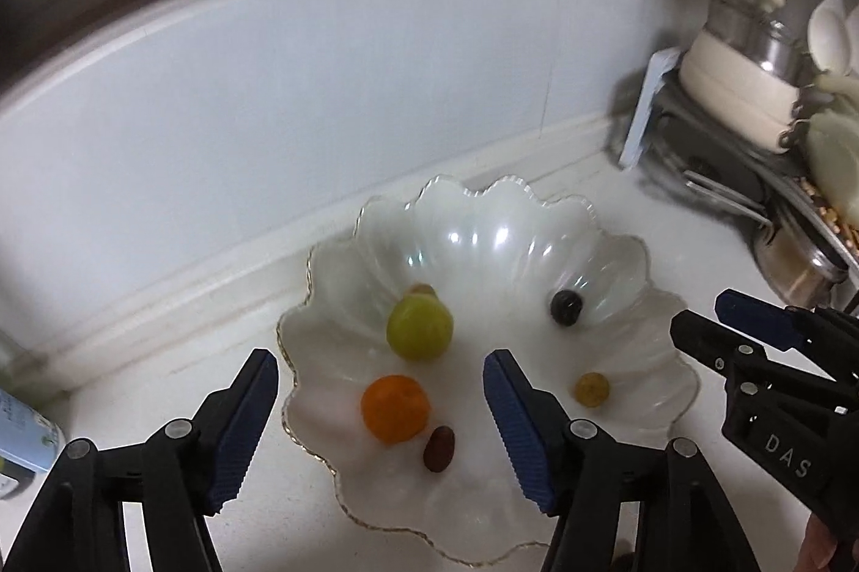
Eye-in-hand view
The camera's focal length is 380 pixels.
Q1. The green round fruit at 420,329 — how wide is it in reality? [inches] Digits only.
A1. 1.8

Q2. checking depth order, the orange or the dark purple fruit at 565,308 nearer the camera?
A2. orange

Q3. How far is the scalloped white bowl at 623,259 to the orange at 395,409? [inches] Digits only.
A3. 8.2

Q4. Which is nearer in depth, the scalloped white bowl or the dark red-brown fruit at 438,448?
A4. dark red-brown fruit

